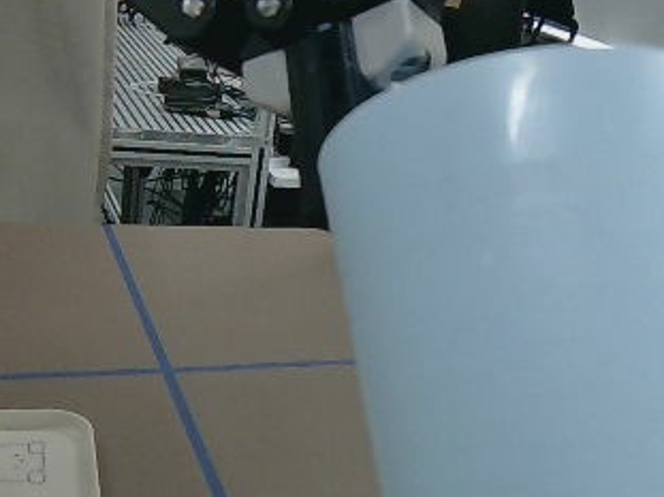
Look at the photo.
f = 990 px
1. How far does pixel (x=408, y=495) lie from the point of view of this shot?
About 199 mm.
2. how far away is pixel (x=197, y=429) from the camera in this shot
That's 864 mm.
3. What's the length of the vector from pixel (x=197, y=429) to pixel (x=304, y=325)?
roughly 258 mm
